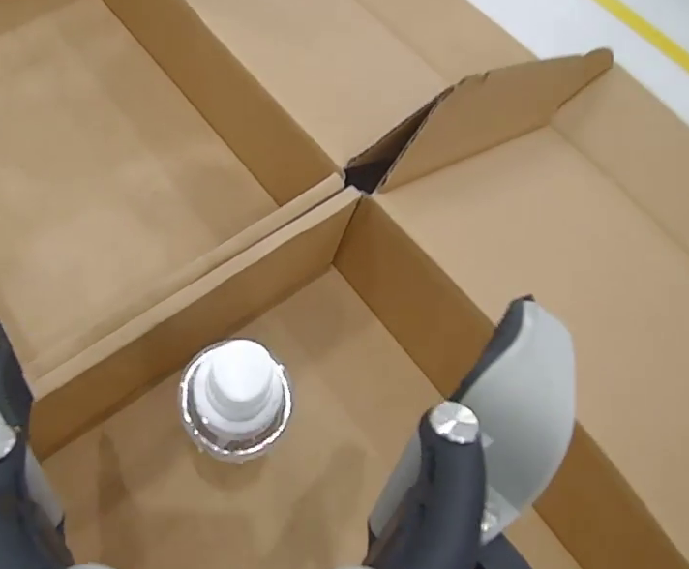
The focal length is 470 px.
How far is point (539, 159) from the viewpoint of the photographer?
32.5 cm

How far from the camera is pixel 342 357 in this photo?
25.9 cm

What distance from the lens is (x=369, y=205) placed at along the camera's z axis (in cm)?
22.7

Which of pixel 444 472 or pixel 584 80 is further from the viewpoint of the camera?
pixel 584 80

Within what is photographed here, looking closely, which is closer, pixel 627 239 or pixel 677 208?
pixel 627 239

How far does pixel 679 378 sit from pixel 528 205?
11.4 centimetres

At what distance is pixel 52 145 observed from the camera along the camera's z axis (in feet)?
0.887

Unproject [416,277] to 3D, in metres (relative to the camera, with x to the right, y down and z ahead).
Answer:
(0.031, -0.003, 0.231)

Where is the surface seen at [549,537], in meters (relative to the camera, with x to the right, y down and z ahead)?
(0.102, 0.127, 0.249)

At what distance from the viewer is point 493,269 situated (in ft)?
0.761

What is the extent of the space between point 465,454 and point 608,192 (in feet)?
1.038

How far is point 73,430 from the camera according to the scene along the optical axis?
0.202 metres

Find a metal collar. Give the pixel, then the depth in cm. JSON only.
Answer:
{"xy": [232, 412], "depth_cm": 11.3}

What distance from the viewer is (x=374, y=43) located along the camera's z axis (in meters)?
0.355

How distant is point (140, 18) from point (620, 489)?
1.231ft

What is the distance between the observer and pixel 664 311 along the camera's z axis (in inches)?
11.45

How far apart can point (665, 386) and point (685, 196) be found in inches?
6.68

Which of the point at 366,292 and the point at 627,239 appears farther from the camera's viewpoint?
the point at 627,239
